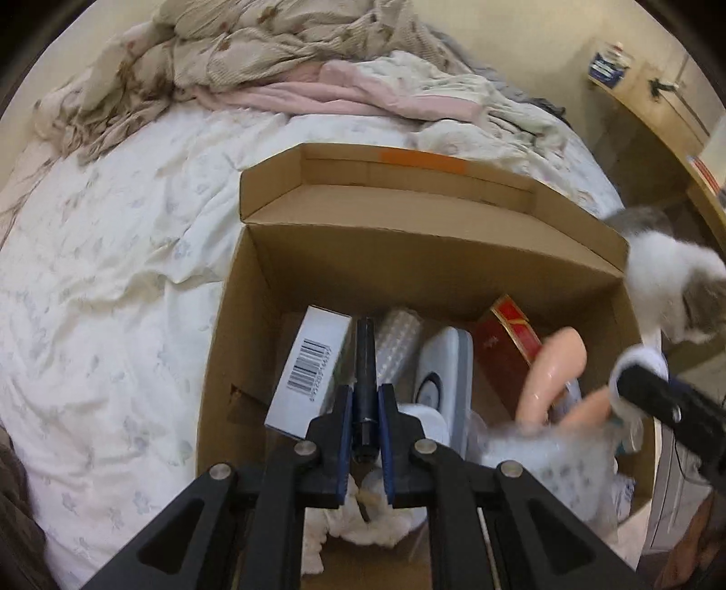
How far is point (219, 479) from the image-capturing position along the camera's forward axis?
0.06 m

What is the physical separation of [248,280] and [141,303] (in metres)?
0.17

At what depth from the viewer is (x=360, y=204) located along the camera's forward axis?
0.19 meters

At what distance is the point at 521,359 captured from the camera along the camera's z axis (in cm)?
17.1

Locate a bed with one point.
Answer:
(114,282)

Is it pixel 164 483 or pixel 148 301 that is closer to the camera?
pixel 164 483

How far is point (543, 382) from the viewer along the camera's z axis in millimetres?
139

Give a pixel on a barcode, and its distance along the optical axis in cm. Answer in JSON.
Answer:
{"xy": [313, 363], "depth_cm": 15.5}

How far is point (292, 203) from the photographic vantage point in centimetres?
17.9

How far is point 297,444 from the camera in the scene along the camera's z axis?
3.14 inches

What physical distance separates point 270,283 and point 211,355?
0.278 ft

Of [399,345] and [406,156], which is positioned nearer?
[399,345]

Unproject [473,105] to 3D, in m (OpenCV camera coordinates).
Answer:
(0.155, -0.306, 0.292)

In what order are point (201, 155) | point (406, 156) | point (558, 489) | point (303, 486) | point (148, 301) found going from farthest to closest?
point (201, 155) → point (406, 156) → point (148, 301) → point (558, 489) → point (303, 486)

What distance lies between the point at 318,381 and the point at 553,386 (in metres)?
0.14

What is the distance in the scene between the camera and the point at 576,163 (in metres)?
0.39

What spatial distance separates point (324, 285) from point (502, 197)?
0.833 feet

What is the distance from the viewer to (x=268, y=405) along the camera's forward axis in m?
0.19

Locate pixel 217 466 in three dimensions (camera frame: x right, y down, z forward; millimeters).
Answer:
(-44, 44, 67)
